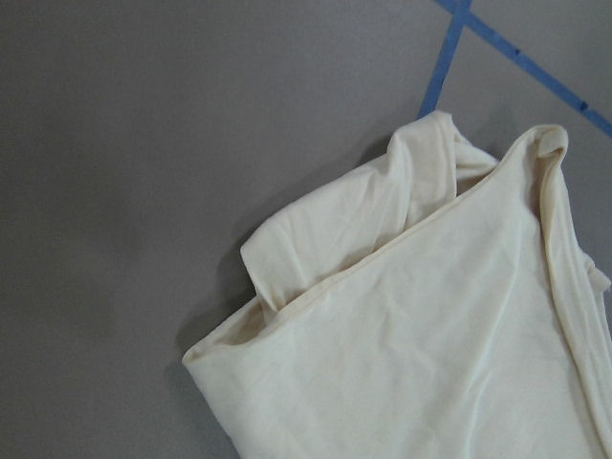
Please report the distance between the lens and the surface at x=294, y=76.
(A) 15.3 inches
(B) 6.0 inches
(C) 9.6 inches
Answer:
C
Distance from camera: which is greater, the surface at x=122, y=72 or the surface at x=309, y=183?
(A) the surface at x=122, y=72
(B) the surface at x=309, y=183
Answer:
B
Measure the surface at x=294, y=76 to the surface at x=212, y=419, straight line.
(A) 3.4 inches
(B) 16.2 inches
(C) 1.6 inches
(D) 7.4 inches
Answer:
D
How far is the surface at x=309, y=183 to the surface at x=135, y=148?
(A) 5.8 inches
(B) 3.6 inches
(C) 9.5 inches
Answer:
B
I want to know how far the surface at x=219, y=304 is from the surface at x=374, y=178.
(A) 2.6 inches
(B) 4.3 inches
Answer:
B
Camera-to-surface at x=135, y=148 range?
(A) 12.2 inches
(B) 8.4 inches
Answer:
B
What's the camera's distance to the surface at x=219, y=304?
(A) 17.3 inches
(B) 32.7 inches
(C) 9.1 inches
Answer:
C
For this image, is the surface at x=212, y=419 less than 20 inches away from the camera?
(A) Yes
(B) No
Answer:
A
